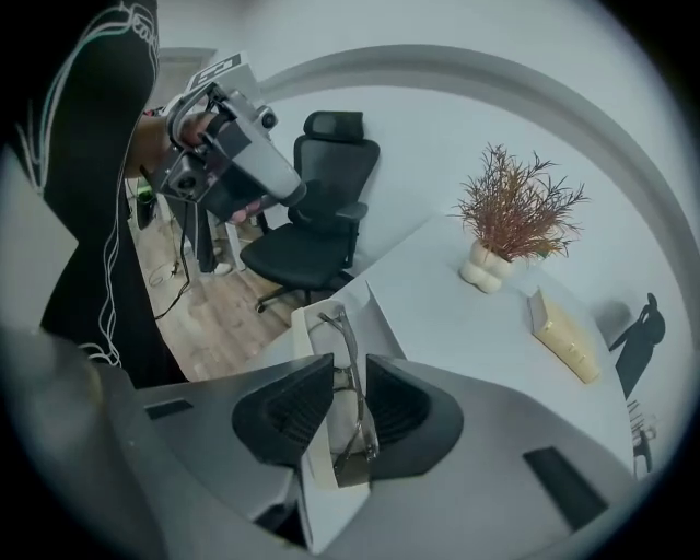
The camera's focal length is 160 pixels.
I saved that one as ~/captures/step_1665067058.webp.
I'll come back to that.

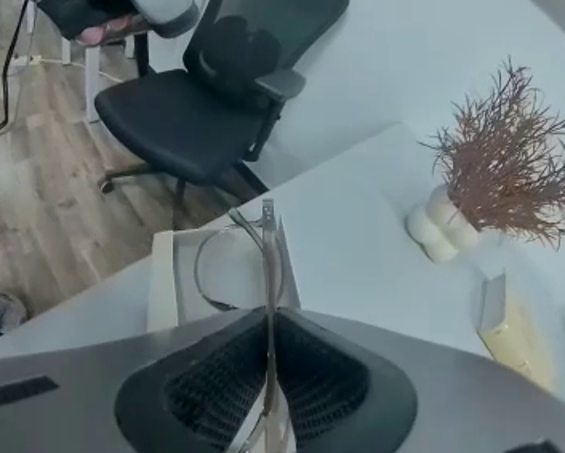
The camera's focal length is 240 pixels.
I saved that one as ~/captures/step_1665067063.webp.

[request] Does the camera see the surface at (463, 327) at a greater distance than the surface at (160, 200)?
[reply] no
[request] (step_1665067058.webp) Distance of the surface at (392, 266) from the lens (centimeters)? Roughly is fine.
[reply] 31 centimeters
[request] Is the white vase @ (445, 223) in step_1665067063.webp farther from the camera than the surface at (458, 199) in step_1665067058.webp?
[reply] no
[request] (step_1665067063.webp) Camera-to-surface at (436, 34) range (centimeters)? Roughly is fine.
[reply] 54 centimeters
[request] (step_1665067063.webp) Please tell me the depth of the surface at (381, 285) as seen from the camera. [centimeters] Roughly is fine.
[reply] 26 centimeters
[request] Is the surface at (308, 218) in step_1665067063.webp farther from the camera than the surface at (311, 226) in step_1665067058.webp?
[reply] no
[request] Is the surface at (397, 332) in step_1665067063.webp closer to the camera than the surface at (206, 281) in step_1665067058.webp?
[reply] yes
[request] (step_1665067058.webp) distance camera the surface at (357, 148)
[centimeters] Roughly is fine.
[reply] 75 centimeters
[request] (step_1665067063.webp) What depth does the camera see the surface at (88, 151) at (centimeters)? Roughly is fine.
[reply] 98 centimeters
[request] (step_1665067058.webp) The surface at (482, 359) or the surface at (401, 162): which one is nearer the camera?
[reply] the surface at (482, 359)
